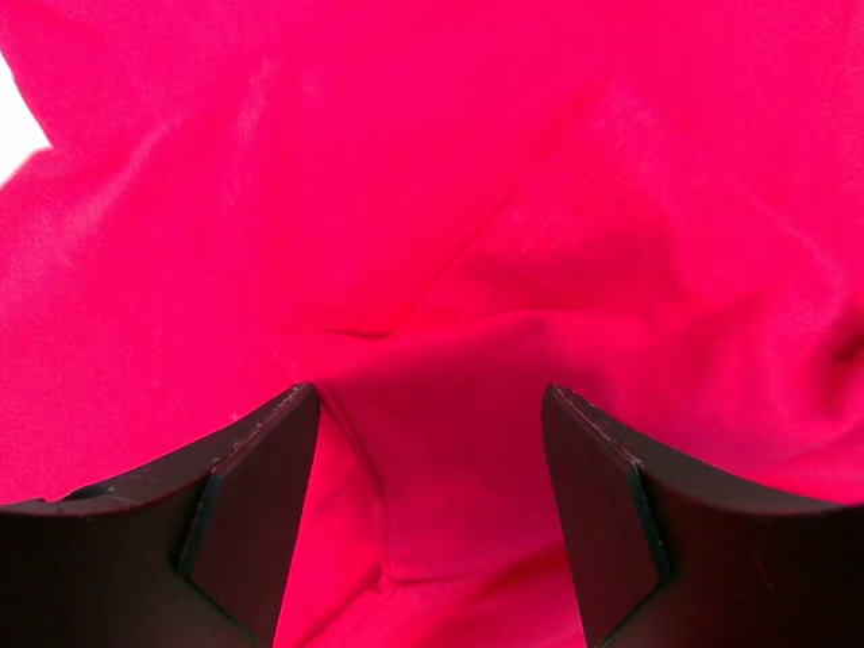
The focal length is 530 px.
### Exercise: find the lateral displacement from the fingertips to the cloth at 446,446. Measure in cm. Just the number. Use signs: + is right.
0.7

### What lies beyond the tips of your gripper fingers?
Creased red fabric

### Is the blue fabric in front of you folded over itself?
The fabric is folded over in places, but it's bright pinkish red rather than blue.

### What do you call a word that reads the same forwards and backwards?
A palindrome

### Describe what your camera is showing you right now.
A wrinkled, bright pinkish-red cloth fills nearly the whole view, with folds and creases around the middle and right. My two dark gripper fingers reach in from the bottom corners, and a small patch of white shows at the left edge.

